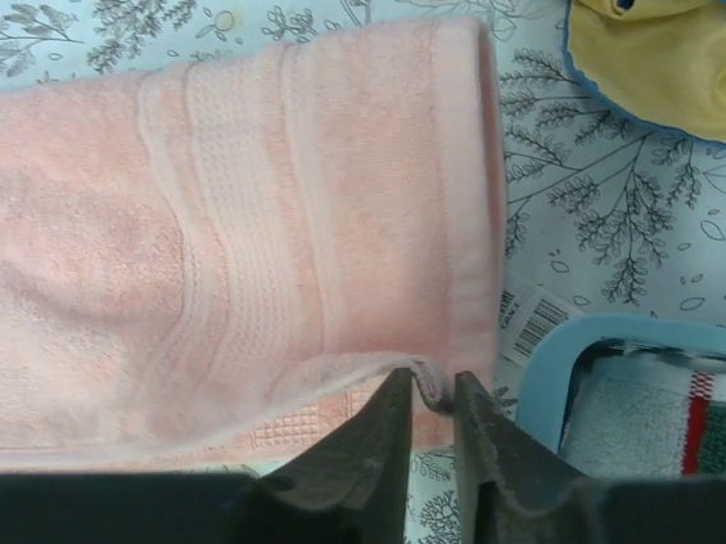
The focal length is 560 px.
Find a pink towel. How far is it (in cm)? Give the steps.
Position in the image: (193, 238)
Endpoints: (170, 67), (207, 460)
Apparent size = √((207 - 170)² + (460 - 67)²) = 395 px
True size ≈ 15.4 cm
Depth = focal length · true size / apparent size = 560 · 15.4 / 395 = 21.8 cm
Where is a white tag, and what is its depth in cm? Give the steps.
Position in the image: (533, 311)
Endpoints: (509, 359), (545, 292)
Apparent size = √((545 - 509)² + (359 - 292)²) = 76 px
True size ≈ 2.9 cm
Depth = focal length · true size / apparent size = 560 · 2.9 / 76 = 21.4 cm
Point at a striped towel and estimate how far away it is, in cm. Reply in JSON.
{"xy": [667, 421], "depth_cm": 13.5}
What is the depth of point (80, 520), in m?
0.033
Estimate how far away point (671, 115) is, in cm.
18.7
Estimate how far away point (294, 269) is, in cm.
20.7
